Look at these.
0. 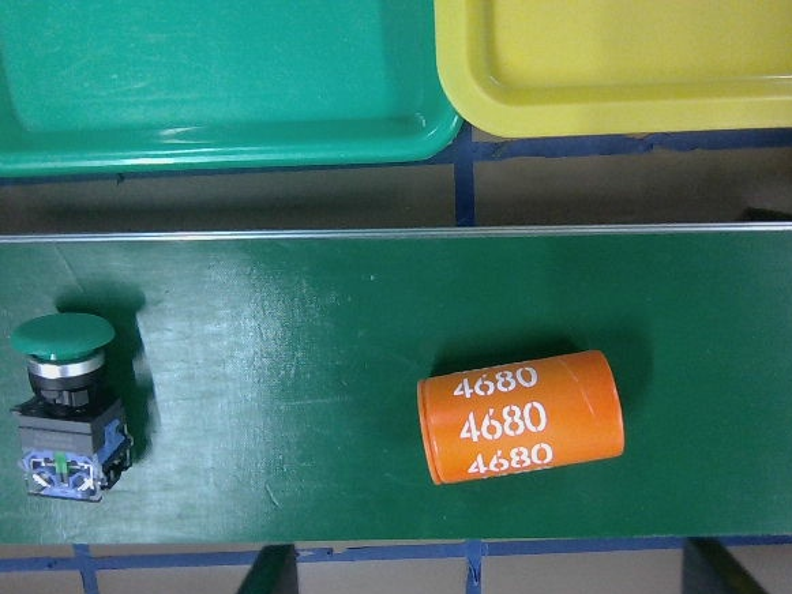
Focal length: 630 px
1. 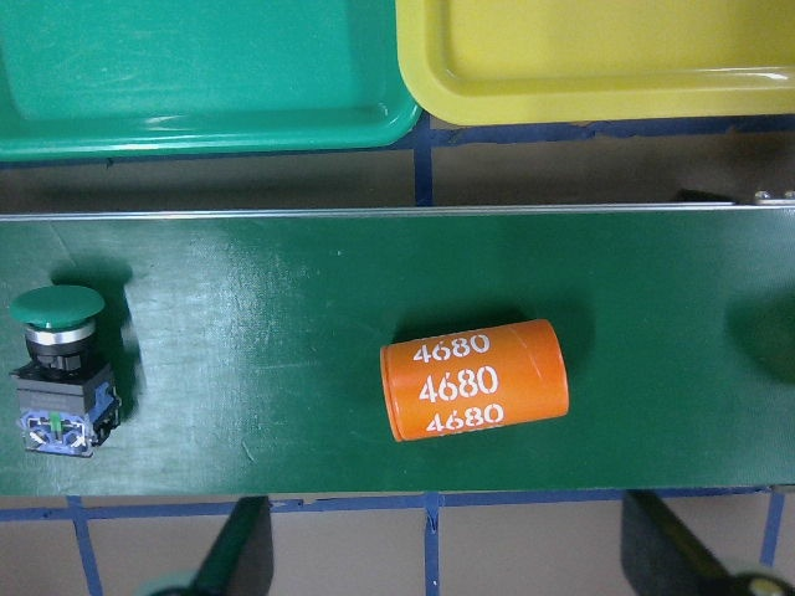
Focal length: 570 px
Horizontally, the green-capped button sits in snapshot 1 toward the left.
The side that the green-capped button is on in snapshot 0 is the left.
